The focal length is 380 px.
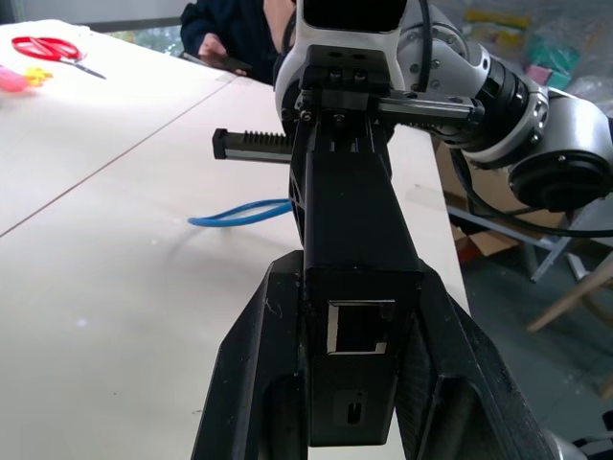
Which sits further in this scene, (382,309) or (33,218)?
(33,218)

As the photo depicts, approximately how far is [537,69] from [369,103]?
150.7 centimetres

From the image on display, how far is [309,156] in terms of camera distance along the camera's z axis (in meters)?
0.109

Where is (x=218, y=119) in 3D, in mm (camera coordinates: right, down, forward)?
(-126, -164, 535)

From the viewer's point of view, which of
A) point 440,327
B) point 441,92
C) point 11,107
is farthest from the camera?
point 11,107

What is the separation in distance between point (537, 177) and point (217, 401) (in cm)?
27.6

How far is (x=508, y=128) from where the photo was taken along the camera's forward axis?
25.3 centimetres

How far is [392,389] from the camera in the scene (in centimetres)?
7.6

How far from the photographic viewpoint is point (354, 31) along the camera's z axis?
146mm

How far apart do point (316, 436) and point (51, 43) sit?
72.9 cm

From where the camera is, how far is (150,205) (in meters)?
0.342

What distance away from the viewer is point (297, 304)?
0.069 m

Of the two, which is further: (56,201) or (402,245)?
(56,201)

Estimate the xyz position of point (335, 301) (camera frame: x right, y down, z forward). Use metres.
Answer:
(0.005, 0.012, 0.067)

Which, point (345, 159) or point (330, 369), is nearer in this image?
point (330, 369)

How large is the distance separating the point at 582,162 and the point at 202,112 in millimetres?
462

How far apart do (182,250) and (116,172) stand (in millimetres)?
132

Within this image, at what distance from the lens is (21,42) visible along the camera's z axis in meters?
0.554

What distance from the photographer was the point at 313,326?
6.9cm

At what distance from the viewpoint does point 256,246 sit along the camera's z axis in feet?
1.091

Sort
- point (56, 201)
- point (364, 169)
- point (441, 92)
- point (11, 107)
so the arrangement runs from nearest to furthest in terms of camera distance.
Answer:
point (364, 169) < point (441, 92) < point (56, 201) < point (11, 107)

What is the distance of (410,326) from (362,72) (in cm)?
10.1

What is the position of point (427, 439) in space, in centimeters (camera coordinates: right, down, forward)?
(2.0, 3.5, 6.3)
